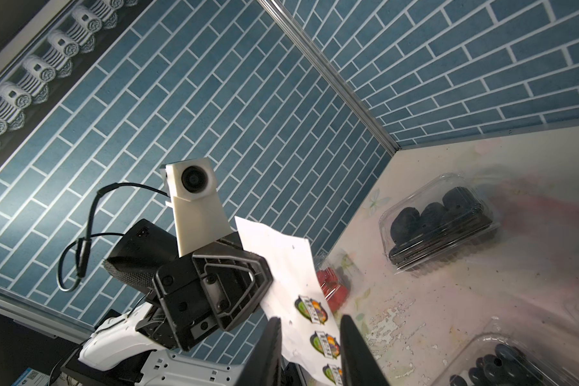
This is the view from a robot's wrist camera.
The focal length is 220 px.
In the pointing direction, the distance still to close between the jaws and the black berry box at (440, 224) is 27.9 centimetres.
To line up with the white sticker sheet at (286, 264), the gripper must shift left.
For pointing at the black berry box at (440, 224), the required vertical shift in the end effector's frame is down.
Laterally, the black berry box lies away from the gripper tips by 24.8 centimetres to the right.
